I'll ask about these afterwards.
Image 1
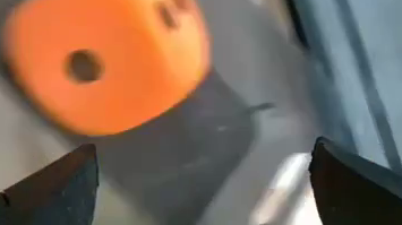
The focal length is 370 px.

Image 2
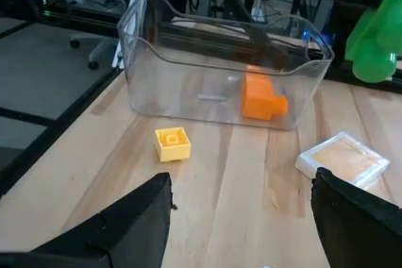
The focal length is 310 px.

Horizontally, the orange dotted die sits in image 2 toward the right.
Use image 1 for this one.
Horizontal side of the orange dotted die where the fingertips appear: right
